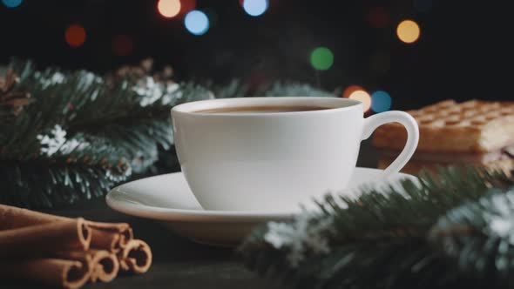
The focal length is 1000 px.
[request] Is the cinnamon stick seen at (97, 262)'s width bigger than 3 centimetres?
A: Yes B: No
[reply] B
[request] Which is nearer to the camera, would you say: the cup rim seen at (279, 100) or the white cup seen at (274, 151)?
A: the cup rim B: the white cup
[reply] B
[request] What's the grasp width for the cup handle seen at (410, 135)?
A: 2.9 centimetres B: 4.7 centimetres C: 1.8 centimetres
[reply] A
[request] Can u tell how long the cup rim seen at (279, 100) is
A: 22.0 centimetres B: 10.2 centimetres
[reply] B
